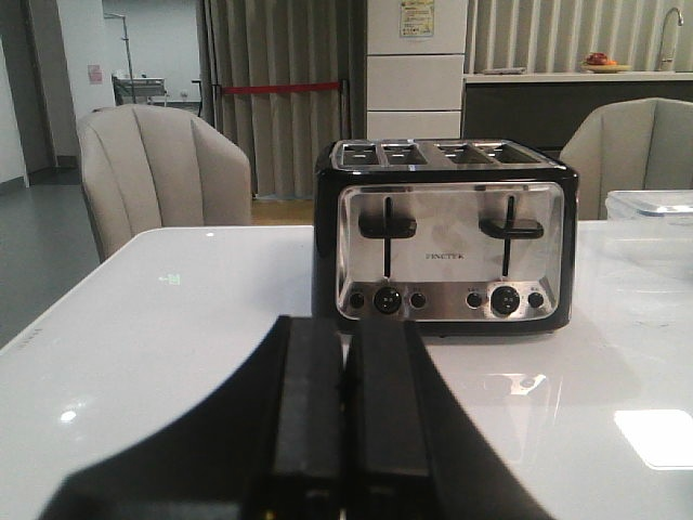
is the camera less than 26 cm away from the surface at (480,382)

nope

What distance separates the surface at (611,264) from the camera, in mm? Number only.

742

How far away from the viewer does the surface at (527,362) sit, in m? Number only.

0.500

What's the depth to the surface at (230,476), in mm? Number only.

65

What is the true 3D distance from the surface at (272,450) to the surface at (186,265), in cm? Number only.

70.8

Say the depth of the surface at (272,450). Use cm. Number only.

7.5

